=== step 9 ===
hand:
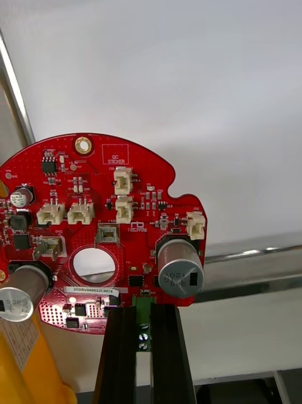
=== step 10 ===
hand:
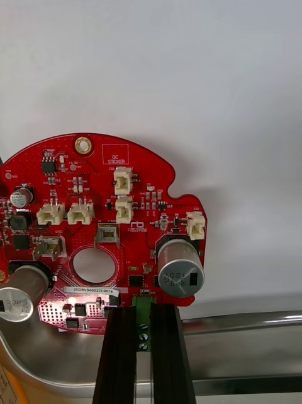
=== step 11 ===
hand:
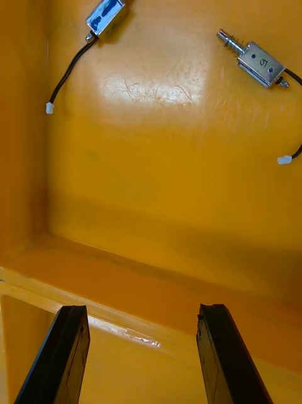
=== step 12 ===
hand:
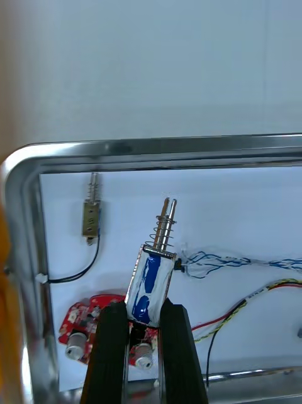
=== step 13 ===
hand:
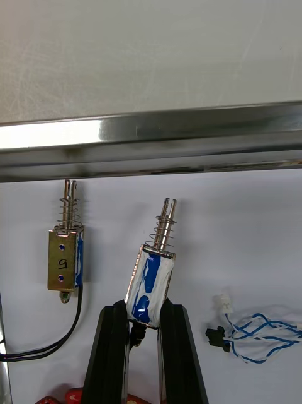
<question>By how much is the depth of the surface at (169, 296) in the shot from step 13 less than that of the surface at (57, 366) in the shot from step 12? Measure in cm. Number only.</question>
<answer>10.2</answer>
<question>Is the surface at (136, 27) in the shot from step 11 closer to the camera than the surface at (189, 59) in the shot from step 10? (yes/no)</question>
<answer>no</answer>
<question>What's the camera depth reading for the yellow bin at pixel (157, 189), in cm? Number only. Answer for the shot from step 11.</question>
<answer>23.0</answer>
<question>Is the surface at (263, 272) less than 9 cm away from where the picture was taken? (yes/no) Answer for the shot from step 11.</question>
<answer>no</answer>
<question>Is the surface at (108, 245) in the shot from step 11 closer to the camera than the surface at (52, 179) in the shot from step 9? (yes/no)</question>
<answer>no</answer>
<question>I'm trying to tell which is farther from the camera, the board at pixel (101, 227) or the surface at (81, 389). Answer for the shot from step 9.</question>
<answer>surface at (81, 389)</answer>
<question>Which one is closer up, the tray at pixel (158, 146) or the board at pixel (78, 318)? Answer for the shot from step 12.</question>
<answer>tray</answer>
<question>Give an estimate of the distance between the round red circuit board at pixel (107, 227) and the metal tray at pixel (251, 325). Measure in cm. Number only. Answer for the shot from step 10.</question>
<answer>9.6</answer>
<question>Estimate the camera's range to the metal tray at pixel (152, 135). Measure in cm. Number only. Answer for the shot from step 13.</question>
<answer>9.6</answer>
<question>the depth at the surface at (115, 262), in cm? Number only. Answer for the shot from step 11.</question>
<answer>25.5</answer>
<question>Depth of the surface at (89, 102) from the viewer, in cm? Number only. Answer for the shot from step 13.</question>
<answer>12.6</answer>
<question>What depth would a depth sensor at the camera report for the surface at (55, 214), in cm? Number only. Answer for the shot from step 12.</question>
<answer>21.5</answer>
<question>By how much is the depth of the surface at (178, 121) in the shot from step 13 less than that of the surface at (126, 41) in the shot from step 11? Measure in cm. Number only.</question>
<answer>10.6</answer>
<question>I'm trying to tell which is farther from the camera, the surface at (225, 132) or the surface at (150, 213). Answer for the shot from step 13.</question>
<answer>surface at (150, 213)</answer>
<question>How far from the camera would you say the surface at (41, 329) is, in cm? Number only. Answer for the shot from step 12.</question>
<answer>22.1</answer>
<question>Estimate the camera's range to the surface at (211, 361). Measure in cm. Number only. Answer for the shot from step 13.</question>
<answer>13.8</answer>
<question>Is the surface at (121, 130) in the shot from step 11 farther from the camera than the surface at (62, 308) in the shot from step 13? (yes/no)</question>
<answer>yes</answer>
